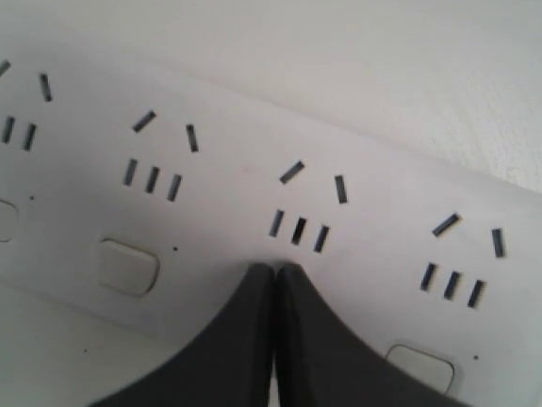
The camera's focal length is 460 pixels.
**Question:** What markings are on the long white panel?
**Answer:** It has repeating groups of short, dark slots, some upright and some slanted.

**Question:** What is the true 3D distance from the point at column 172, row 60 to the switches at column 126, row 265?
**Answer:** About 2.3 inches apart.

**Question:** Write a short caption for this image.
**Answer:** Dark gripper above a white power strip

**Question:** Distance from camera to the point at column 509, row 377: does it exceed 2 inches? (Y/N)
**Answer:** Y

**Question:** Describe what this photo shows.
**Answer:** A long white panel with repeating groups of dark slots and rounded, button-like squares runs diagonally across a pale surface. Dark gripper fingers reach in from the bottom edge, and the picture is a little blurry.

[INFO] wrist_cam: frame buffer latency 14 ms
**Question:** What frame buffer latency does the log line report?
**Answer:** The log line reports a frame buffer latency of 14 ms.

